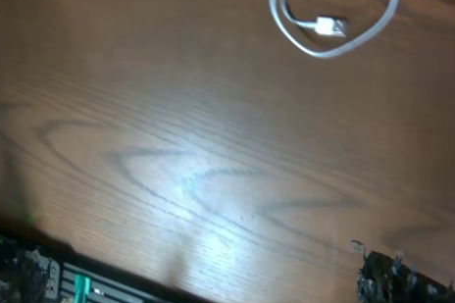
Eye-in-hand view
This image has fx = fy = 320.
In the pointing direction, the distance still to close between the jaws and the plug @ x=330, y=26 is 10.2 in.
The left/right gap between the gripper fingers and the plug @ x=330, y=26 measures 5.1 in right.
